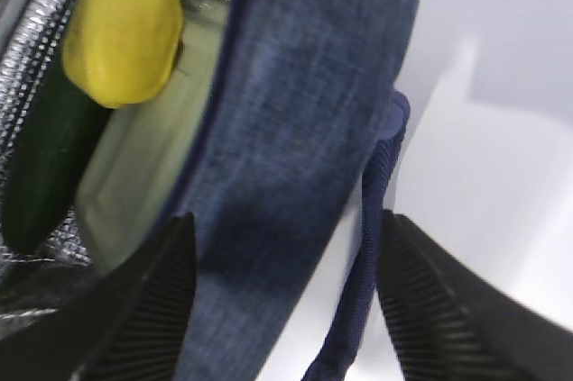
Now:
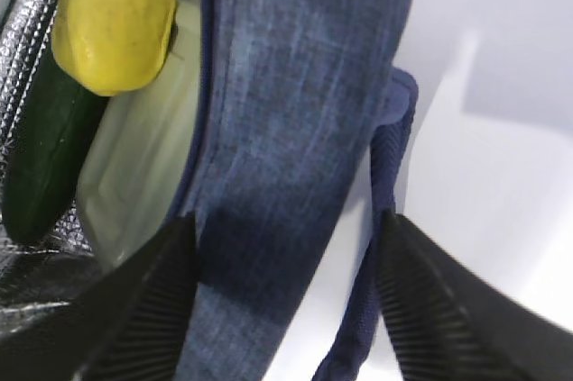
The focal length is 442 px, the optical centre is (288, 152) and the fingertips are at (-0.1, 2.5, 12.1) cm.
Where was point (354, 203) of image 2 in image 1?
[348, 211]
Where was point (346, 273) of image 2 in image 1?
[335, 280]
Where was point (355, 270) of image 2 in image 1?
[345, 277]
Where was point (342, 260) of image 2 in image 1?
[331, 269]
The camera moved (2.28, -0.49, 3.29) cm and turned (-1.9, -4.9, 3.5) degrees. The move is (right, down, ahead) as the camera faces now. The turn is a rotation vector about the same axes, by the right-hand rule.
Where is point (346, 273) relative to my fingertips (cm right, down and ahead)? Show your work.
In image 1: (335, 280)
Lens distortion: small
Without the rotation = (335, 280) rotated by (1.9, 4.9, -3.5) degrees = (380, 262)
Shift in x = 380 - 346 = 34 px
Pixels from centre = 380 - 288 = 92 px
Depth = (focal length * move right - pixels from centre * move ahead) / shift = (442 * 2.28 - 92 * 3.29) / 34 = (1007.76 - 302.68) / 34 = 705.08 / 34 = 20.7 cm
Right of the camera = (x - centre x) * depth / focal length = (346 - 288) * 20.7 / 442 = 2.7 cm
Down from the camera = (y - centre y) * depth / focal length = (273 - 152) * 20.7 / 442 = 5.7 cm
From the fingertips = (right, down, depth) - fingertips = (2.7, 5.7, 20.7) - (-0.1, 2.5, 12.1) = (2.8, 3.2, 8.6) cm
If I closed now, would that point be between the fingertips? no
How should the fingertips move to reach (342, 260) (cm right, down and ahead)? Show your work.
In image 1: (331, 269)
Lens distortion: small
Without the rotation = (331, 269) rotated by (1.9, 4.9, -3.5) degrees = (376, 251)
Shift in x = 376 - 342 = 34 px
Pixels from centre = 376 - 288 = 88 px
Depth = (focal length * move right - pixels from centre * move ahead) / shift = (442 * 2.28 - 88 * 3.29) / 34 = (1007.76 - 289.52) / 34 = 718.24 / 34 = 21.1 cm
Right of the camera = (x - centre x) * depth / focal length = (342 - 288) * 21.1 / 442 = 2.6 cm
Down from the camera = (y - centre y) * depth / focal length = (260 - 152) * 21.1 / 442 = 5.2 cm
From the fingertips = (right, down, depth) - fingertips = (2.6, 5.2, 21.1) - (-0.1, 2.5, 12.1) = (2.7, 2.7, 9.0) cm
If I closed now, would that point be between the fingertips? no
